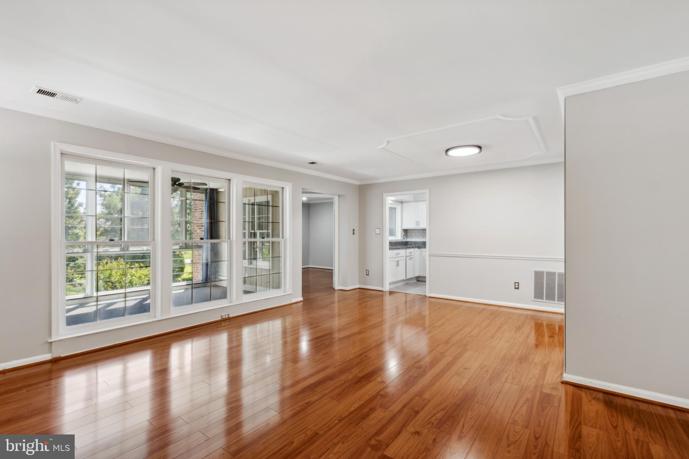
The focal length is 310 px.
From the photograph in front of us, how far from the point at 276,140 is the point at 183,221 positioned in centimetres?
176

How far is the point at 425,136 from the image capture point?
410 cm

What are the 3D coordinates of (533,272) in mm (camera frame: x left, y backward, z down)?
(-3342, -5391, 766)

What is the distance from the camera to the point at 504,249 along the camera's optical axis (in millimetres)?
5672

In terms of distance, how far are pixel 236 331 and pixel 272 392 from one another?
6.08ft

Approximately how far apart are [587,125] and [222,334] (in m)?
4.61

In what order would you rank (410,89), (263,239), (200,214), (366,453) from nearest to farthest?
1. (366,453)
2. (410,89)
3. (200,214)
4. (263,239)

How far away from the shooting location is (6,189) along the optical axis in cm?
298

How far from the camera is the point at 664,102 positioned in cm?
240

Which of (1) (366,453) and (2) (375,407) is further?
(2) (375,407)

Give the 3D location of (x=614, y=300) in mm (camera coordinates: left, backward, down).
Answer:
(-2248, -2541, 591)

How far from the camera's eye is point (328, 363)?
3.14 meters

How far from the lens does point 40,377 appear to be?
2.83 m

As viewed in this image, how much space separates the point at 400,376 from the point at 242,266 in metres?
3.19

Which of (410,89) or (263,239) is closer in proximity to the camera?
(410,89)

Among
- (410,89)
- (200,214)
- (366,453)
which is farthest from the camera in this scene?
(200,214)

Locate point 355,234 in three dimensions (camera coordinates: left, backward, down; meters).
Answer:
(-0.27, -7.52, 0.12)

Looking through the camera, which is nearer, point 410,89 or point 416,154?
point 410,89

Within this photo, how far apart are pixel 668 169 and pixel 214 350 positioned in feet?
14.9

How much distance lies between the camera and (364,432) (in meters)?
2.05

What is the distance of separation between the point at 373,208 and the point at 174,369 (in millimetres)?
5370

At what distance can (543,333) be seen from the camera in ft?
13.5

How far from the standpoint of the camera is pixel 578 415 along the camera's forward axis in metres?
2.24
